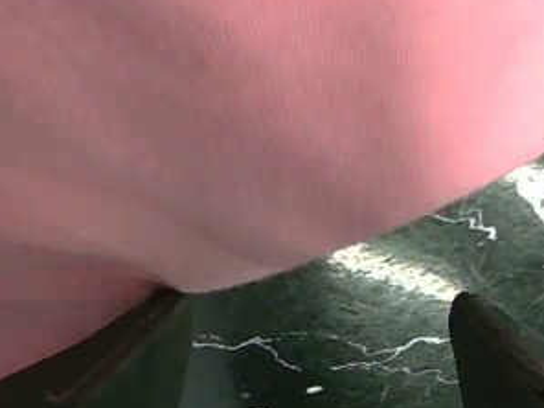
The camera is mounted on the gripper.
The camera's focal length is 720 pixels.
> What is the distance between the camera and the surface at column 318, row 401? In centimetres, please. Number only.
19.3
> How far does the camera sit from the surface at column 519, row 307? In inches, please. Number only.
7.4
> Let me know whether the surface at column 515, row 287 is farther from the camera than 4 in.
yep
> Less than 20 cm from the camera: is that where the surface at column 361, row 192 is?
yep
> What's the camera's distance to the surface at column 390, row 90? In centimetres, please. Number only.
10.9
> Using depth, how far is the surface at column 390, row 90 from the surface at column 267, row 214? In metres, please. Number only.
0.029
